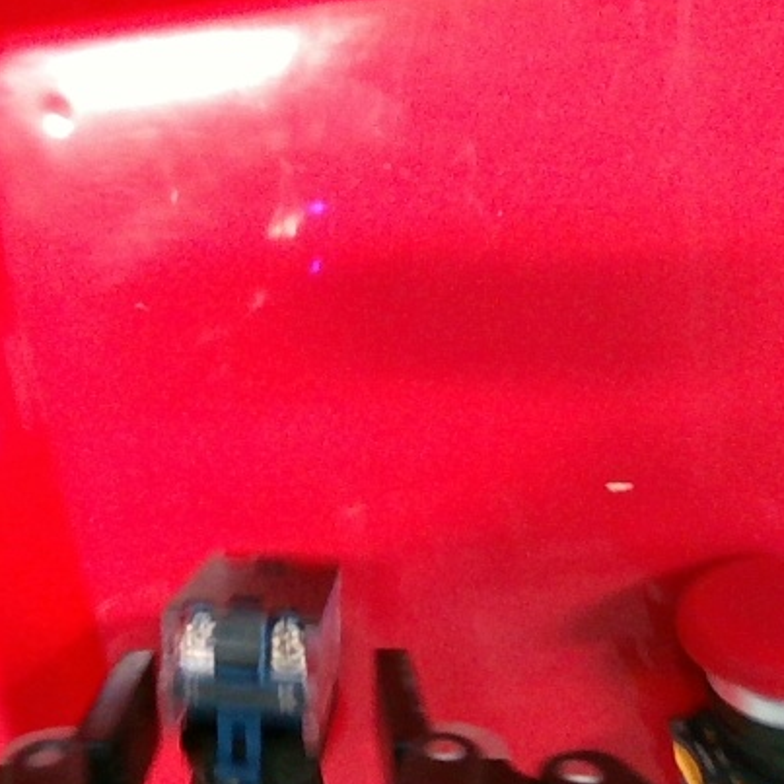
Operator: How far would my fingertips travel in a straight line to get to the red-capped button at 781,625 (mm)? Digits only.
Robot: 108
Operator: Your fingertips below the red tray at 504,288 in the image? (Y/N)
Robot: Y
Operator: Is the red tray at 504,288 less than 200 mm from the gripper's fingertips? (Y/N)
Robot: Y
